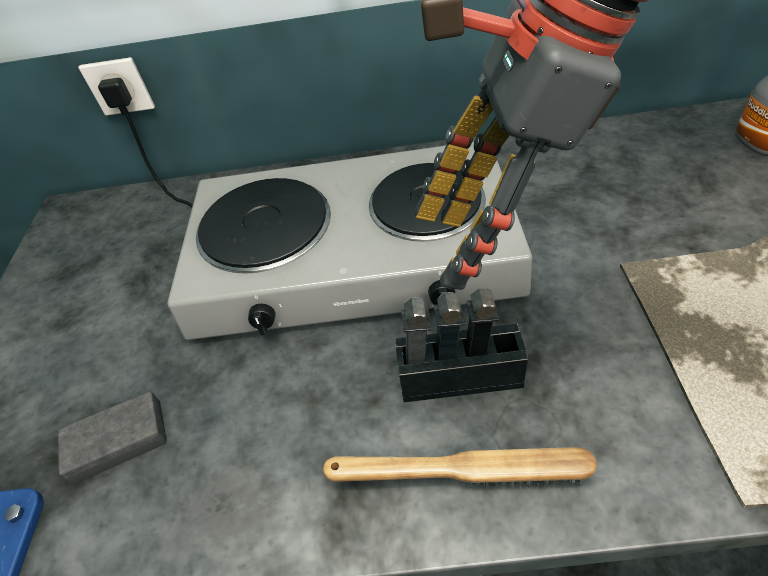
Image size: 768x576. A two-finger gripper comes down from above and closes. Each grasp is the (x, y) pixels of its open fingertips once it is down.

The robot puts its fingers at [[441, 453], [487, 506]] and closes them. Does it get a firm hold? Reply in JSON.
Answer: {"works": true}

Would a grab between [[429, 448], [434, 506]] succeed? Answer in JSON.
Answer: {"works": true}

